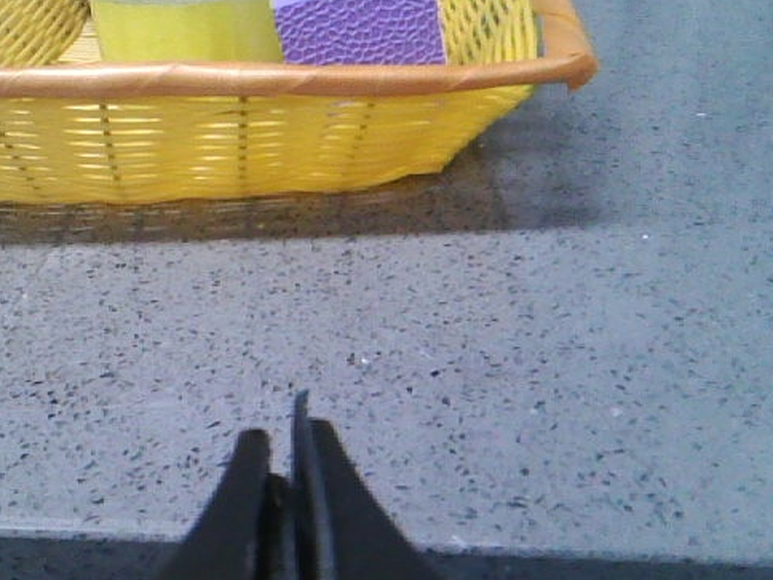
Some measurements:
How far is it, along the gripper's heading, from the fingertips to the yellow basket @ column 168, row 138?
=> around 18 cm
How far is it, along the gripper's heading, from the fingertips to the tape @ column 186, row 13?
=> around 26 cm
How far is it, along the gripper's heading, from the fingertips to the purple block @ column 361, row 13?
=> around 20 cm
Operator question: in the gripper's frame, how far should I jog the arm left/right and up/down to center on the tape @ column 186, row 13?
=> 4 cm left, 6 cm up
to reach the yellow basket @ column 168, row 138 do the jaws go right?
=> no
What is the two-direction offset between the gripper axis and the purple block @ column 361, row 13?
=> 3 cm right, 6 cm up
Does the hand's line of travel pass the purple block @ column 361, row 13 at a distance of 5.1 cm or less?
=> no
